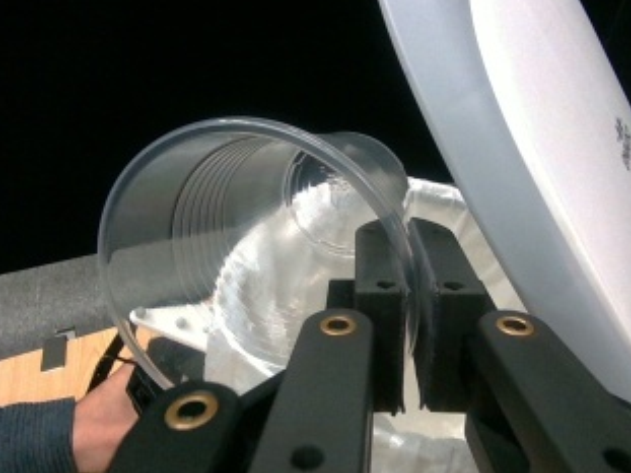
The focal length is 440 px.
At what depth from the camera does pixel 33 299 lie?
4.744 feet

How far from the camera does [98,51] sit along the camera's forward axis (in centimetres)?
100.4

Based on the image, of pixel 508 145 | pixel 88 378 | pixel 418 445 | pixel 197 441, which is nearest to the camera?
pixel 197 441

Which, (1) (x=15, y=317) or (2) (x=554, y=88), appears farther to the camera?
(1) (x=15, y=317)

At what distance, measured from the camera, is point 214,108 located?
116.8 centimetres

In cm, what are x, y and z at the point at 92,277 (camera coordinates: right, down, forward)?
(-71.2, 13.1, 148.4)

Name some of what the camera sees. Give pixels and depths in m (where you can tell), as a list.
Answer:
- lid [556,167]: 0.092 m
- bag liner [435,197]: 0.293 m
- clear plastic cup [232,228]

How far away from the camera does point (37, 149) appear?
1.099m

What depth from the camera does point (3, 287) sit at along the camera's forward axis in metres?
1.495

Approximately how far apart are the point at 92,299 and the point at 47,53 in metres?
0.735

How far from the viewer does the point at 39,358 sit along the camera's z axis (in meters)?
0.491

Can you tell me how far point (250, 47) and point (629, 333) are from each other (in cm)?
113.8

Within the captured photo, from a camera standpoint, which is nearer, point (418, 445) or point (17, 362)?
point (418, 445)

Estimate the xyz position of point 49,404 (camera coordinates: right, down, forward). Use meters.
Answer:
(-0.209, 0.133, 0.367)

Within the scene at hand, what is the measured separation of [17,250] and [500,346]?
1.444 metres

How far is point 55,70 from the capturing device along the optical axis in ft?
3.289

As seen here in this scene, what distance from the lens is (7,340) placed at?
4.378 ft

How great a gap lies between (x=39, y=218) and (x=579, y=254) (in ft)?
4.470
